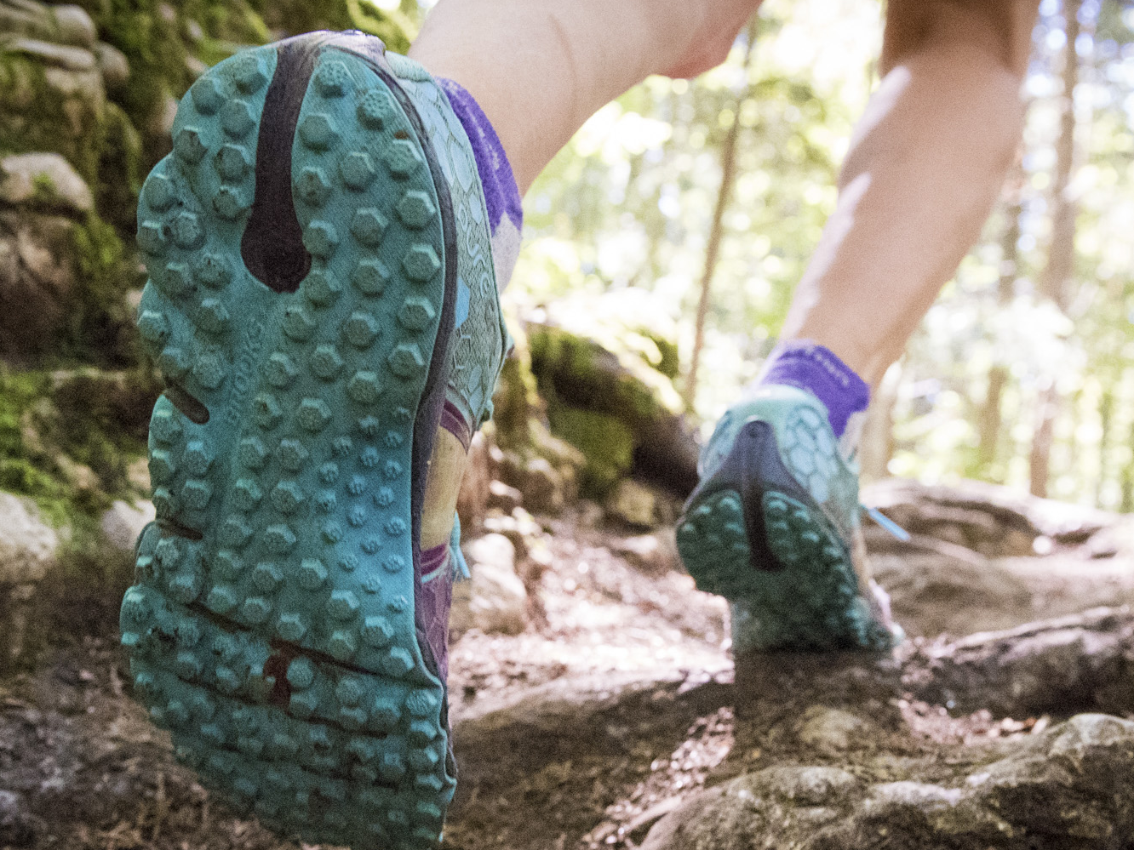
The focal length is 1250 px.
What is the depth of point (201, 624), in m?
0.441
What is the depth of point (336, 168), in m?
0.406
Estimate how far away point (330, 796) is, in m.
0.455
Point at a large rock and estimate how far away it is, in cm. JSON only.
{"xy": [919, 841], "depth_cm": 50.0}
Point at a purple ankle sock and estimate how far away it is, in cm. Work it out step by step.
Location: (491, 179)
Edges: (453, 82), (508, 282)
Apparent size = √((508 - 453)² + (282 - 82)²) = 207 px
Actual size ≈ 7.5 cm
Depth = focal length · actual size / apparent size = 1250 · 7.5 / 207 = 45.3 cm
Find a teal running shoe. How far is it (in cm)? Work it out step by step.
Location: (310, 436)
Edges: (310, 841), (322, 32)
Apparent size = √((322 - 310)² + (841 - 32)²) = 809 px
Actual size ≈ 27.9 cm
Depth = focal length · actual size / apparent size = 1250 · 27.9 / 809 = 43.1 cm
